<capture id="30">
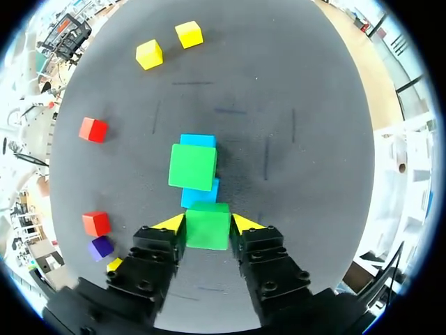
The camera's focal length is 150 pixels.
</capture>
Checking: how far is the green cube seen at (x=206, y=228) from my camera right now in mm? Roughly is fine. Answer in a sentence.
I'd estimate 93 mm.
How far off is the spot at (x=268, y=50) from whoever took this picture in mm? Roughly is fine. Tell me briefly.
152 mm or so.
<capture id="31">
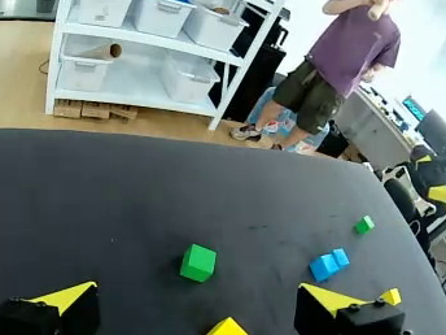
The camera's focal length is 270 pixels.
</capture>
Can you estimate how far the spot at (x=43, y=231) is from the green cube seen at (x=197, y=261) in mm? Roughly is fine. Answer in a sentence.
It's about 176 mm.
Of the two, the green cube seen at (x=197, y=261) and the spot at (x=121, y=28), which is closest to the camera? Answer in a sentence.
The green cube seen at (x=197, y=261) is nearer.
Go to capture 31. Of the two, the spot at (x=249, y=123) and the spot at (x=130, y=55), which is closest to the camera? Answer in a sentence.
The spot at (x=130, y=55) is in front.
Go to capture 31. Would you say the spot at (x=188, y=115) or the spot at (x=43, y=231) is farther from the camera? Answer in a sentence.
The spot at (x=188, y=115) is farther.
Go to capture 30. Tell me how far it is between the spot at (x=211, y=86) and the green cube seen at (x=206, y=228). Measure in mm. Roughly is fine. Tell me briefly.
Just about 149 mm.
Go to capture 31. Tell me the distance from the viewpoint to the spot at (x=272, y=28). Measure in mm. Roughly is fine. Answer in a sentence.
Its depth is about 1722 mm.
